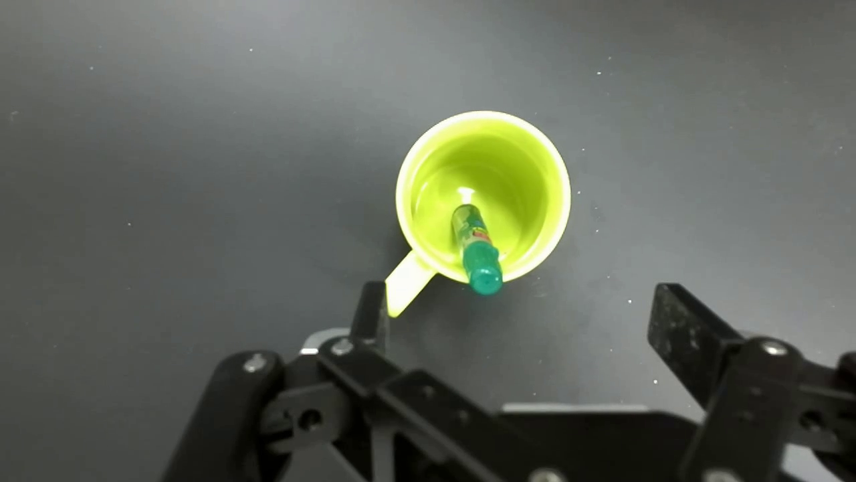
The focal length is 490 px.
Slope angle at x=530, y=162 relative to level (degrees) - 88 degrees
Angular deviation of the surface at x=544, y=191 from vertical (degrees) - 2 degrees
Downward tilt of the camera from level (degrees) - 87 degrees
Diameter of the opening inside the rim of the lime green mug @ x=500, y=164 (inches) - 3.0 inches
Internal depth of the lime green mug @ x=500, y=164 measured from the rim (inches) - 3.7 inches
